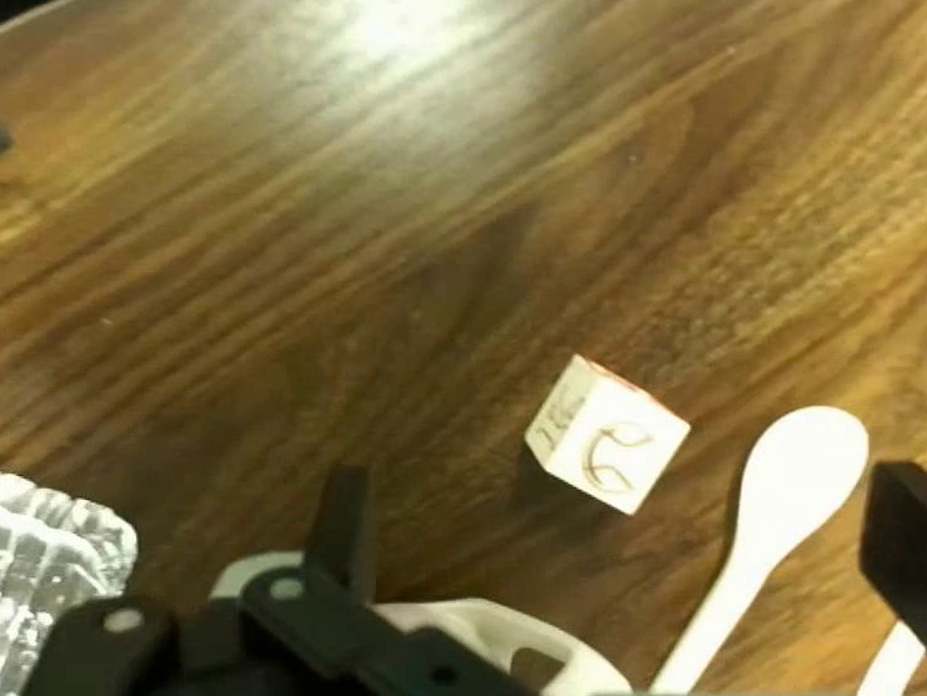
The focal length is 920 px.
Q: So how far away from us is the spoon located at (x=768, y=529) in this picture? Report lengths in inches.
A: 12 in
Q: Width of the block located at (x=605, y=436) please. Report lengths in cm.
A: 4 cm
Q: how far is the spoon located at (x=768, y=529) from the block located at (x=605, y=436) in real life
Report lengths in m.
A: 0.08 m
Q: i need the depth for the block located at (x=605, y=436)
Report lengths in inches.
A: 10 in
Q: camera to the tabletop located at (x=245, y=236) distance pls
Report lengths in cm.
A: 25 cm
